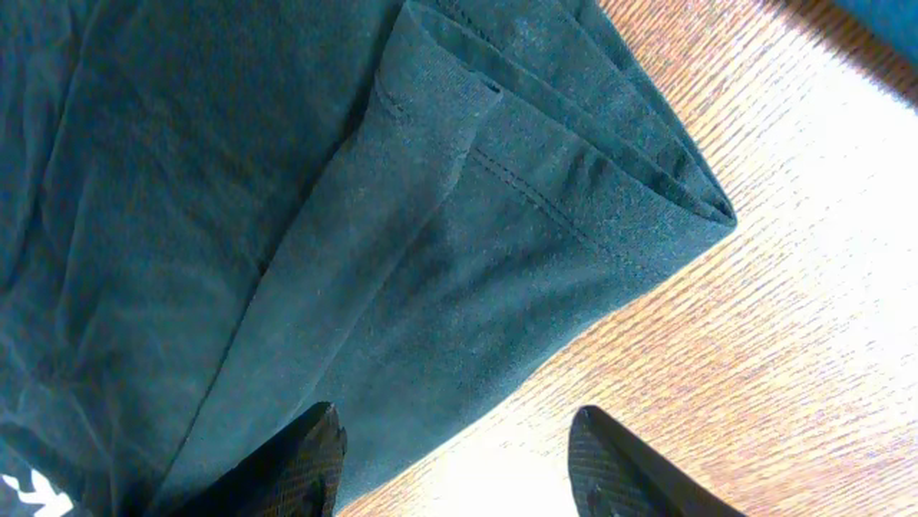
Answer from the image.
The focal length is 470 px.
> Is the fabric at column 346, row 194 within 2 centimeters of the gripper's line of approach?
No
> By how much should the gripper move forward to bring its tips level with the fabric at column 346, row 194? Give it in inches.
3.6
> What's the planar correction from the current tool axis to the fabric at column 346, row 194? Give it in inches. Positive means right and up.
(-1.6, 0.8)
